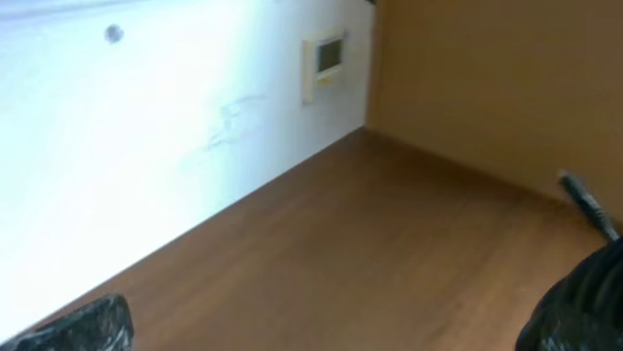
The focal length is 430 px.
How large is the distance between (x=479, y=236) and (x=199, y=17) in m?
0.566

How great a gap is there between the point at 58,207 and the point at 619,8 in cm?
86.8

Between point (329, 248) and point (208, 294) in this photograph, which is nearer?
point (208, 294)

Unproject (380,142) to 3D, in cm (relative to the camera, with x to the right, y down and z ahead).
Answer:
(16.6, -8.0, 100.7)

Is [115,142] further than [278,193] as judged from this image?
No

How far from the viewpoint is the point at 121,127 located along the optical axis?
564mm

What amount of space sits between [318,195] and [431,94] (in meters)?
0.351

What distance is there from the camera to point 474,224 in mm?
750

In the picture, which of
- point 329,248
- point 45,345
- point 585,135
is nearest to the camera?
point 45,345

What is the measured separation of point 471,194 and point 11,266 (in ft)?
2.432

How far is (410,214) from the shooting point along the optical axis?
0.773 metres

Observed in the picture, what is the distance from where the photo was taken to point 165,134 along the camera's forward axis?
620 mm

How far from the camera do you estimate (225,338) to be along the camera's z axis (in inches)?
21.83

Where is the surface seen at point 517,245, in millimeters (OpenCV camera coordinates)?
(354, 120, 703)

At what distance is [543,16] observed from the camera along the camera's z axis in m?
0.718

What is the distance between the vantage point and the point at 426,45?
88.8cm

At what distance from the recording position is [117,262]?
2.086 ft

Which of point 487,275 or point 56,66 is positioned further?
point 487,275

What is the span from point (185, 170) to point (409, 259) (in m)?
0.378

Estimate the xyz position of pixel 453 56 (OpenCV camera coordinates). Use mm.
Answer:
(296, -246, 859)

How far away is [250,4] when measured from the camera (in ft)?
2.135

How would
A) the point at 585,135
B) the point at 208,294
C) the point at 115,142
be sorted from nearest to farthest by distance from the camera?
1. the point at 115,142
2. the point at 208,294
3. the point at 585,135

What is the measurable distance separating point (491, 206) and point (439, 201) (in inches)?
3.98
